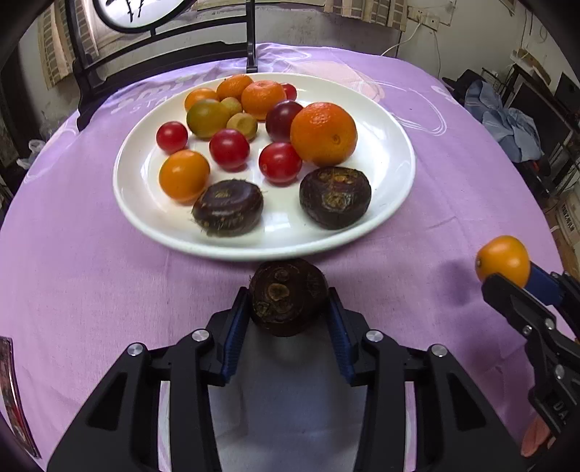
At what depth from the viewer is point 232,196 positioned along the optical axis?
0.124 meters

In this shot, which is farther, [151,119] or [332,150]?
[151,119]

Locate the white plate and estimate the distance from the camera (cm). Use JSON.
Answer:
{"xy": [392, 189], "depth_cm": 13.9}

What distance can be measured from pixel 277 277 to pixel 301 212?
55 mm

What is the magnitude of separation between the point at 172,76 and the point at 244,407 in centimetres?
48.2

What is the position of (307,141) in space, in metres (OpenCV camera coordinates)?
(0.013, -0.058, 0.125)

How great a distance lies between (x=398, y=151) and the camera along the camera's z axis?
6.37 inches

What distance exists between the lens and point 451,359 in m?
0.056

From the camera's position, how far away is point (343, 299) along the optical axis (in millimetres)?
129

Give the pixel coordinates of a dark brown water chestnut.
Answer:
[288,298]

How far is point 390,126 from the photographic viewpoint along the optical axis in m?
0.177

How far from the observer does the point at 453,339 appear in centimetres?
11.3

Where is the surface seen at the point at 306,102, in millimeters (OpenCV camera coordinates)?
(23, -158, 223)

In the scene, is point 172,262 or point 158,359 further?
point 172,262

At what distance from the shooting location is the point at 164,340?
0.110 m

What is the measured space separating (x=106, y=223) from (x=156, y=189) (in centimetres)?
5.9

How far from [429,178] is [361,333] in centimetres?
18.0

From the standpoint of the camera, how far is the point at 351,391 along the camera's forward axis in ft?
0.334

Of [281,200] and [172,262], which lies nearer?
[172,262]
